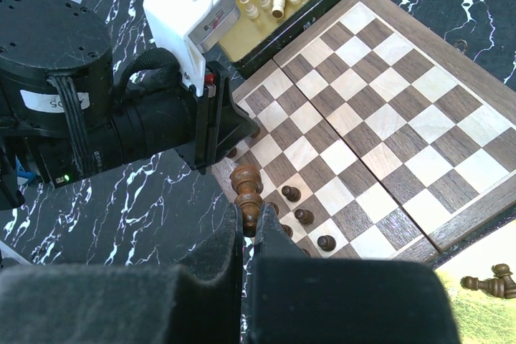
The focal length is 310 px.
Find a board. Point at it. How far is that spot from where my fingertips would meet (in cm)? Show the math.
Where the fingertips would meet: pixel (253, 212), depth ≈ 14.9 cm
Board: pixel (454, 142), depth ≈ 28.7 cm
Ahead = object depth - fingertip depth = 28.7 - 14.9 = 13.8 cm
Right of the fingertips ≈ 17.9 cm
Down from the fingertips ≈ -4.8 cm
Distance = sqrt(ahead^2 + right^2 + down^2) = sqrt(13.8^2 + 17.9^2 + (-4.8)^2) = 23.1 cm
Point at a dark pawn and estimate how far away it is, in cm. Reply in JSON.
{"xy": [291, 193], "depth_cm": 31.4}
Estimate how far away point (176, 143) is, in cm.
25.9
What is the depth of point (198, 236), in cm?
39.6
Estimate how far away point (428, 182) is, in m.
0.286
